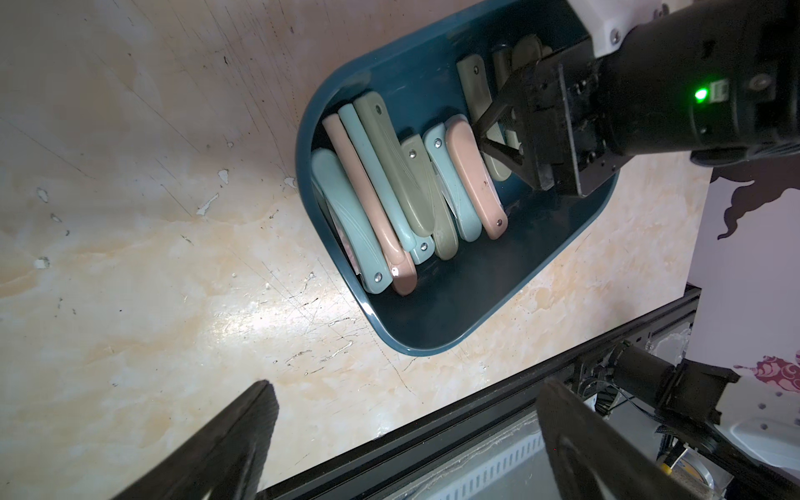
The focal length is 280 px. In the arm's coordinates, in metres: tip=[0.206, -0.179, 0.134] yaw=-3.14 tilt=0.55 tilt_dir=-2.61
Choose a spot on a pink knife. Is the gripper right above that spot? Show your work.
Pink knife: at (474, 172)
Spot straight below the gripper: (322, 286)
Error right in the picture ~ 0.114 m
Error up in the picture ~ 0.075 m
Picture right, in the arm's axes = (cos(yaw), sin(yaw)) = (cos(-3.14), sin(-3.14)) = (-1.000, -0.002)
Picture up, in the arm's axes = (-sin(yaw), cos(yaw)) = (0.002, -1.000)
Move = error right * picture right + error up * picture up = 0.114 * (-1.000, -0.002) + 0.075 * (0.002, -1.000) = (-0.114, -0.075) m
Goal = tip + move = (0.206, -0.179) + (-0.114, -0.075) = (0.092, -0.254) m
Distance to move = sqrt((-0.114)**2 + (-0.075)**2) = 0.136 m
Lined up (within 0.02 m)? 0.136 >= 0.02, so no
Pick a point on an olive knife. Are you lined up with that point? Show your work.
Olive knife: at (472, 84)
Spot straight below the gripper: (322, 286)
Error right in the picture ~ 0.118 m
Error up in the picture ~ 0.137 m
Picture right, in the arm's axes = (cos(yaw), sin(yaw)) = (cos(-3.14), sin(-3.14)) = (-1.000, -0.002)
Picture up, in the arm's axes = (-sin(yaw), cos(yaw)) = (0.002, -1.000)
Move = error right * picture right + error up * picture up = 0.118 * (-1.000, -0.002) + 0.137 * (0.002, -1.000) = (-0.118, -0.137) m
Goal = tip + move = (0.206, -0.179) + (-0.118, -0.137) = (0.088, -0.316) m
Distance to move = sqrt((-0.118)**2 + (-0.137)**2) = 0.181 m
Lined up (within 0.02 m)? 0.181 >= 0.02, so no
